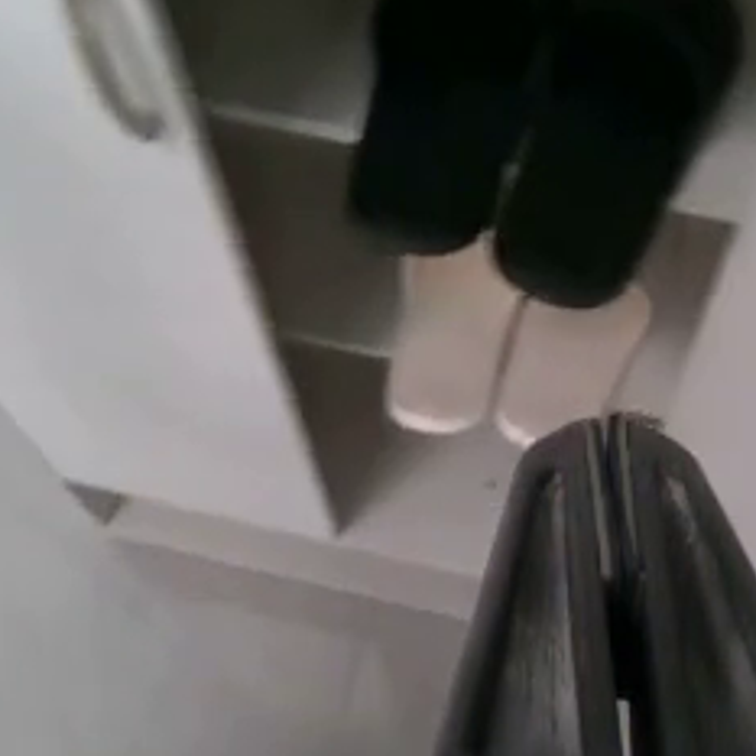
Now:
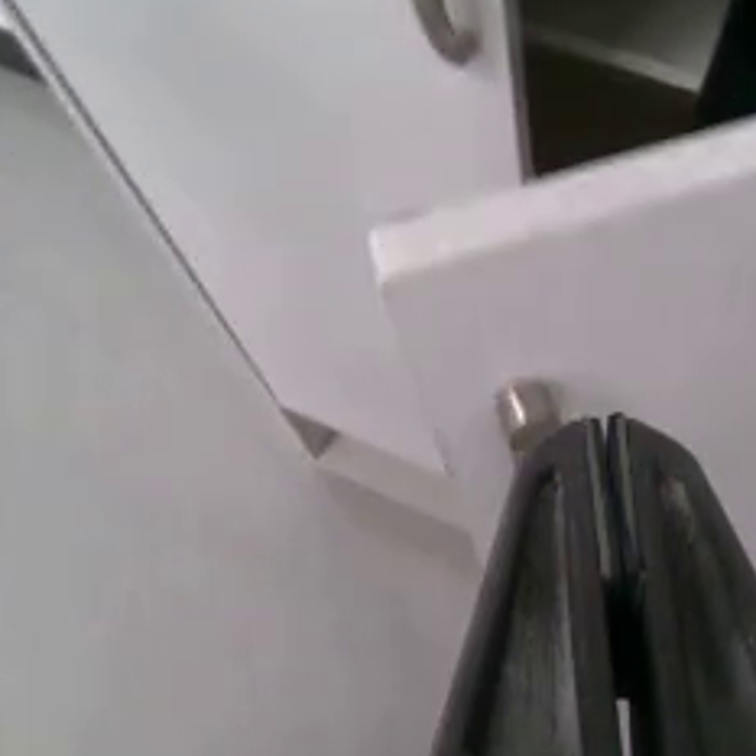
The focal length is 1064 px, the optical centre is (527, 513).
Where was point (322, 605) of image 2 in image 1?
[135, 671]
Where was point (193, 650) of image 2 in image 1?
[9, 738]
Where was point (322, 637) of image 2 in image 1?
[139, 702]
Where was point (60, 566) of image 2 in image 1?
out of view
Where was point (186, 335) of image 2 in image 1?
out of view
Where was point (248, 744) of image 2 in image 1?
out of view
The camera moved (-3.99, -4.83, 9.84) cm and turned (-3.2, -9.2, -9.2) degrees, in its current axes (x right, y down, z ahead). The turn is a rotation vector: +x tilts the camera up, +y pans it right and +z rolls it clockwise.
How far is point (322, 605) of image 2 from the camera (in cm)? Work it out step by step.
Same point in image 1: (135, 671)
Lens distortion: small
Corrected for the turn = (135, 671) rotated by (3.2, 9.2, 9.2) degrees = (306, 557)
Parallax in y = 557 - 605 = -48 px
Pixels from centre = 557 - 513 = 44 px
Depth = (focal length * move down - pixels from centre * move ahead) / parallax = (1064 * (-4.83) - 44 * 9.84) / (-48) = (-5139.12 - 432.96) / (-48) = -5572.08 / (-48) = 116.1 cm
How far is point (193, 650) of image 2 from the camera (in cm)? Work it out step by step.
Same point in image 1: (9, 738)
Lens distortion: small
Corrected for the turn = (9, 738) rotated by (3.2, 9.2, 9.2) degrees = (187, 598)
Parallax in y = 598 - 650 = -52 px
Pixels from centre = 598 - 513 = 85 px
Depth = (focal length * move down - pixels from centre * move ahead) / parallax = (1064 * (-4.83) - 85 * 9.84) / (-52) = (-5139.12 - 836.4) / (-52) = -5975.52 / (-52) = 114.9 cm
